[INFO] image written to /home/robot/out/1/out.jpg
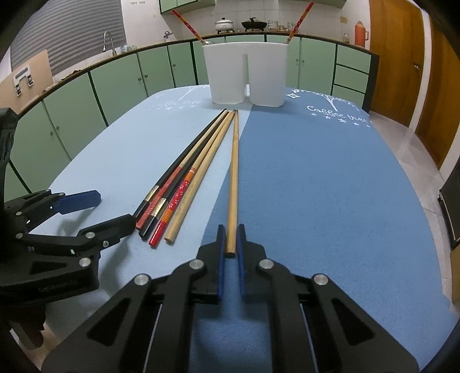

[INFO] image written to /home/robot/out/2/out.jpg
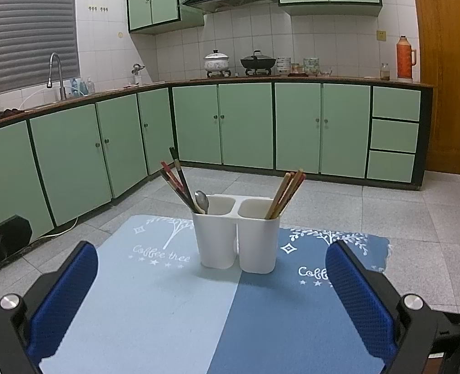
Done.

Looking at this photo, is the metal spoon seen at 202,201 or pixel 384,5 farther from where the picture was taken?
pixel 384,5
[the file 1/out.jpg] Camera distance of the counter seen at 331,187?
about 152 mm
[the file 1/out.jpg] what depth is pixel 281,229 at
about 127 mm
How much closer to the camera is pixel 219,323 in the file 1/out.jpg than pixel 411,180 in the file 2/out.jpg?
1678 mm
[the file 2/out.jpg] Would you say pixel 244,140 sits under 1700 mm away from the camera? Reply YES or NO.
NO
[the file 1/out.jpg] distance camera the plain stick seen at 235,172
about 168 mm
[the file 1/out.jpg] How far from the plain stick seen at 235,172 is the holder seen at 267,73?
about 203 mm
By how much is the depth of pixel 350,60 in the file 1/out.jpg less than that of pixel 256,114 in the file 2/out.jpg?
1035 mm
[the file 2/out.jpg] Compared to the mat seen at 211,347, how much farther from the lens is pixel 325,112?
about 1520 mm
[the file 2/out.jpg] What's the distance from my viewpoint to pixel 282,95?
about 1946 mm
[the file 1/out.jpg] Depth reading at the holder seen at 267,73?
about 246 mm
